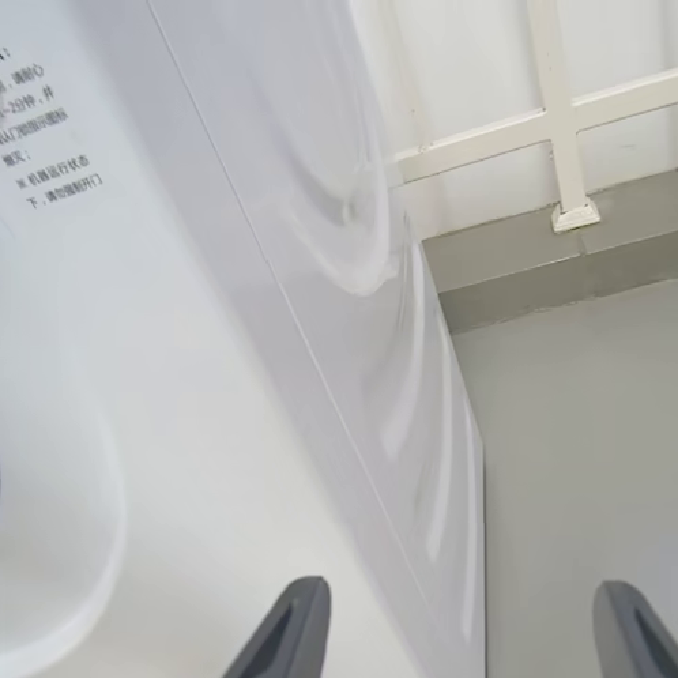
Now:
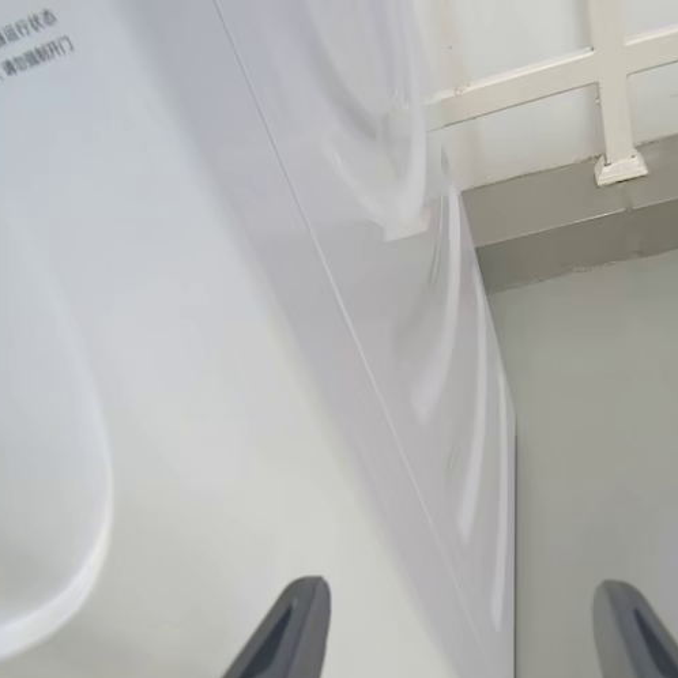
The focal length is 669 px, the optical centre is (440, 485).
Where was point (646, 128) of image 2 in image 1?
[598, 177]
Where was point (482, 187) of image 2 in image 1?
[446, 234]
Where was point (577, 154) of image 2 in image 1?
[536, 202]
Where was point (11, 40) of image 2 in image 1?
[53, 176]
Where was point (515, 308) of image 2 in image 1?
[478, 348]
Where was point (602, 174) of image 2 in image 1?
[558, 222]
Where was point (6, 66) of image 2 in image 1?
[48, 194]
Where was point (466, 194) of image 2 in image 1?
[429, 243]
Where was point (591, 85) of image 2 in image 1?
[544, 141]
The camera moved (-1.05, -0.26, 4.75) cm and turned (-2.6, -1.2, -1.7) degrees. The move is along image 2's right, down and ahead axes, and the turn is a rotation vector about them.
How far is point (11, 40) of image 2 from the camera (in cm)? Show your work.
In image 1: (53, 176)
Lens distortion: too large to triangulate
Depth by eye ≈ 15.3 cm
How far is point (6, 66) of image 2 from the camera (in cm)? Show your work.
In image 1: (48, 194)
Lens distortion: too large to triangulate
Depth by eye ≈ 15.8 cm
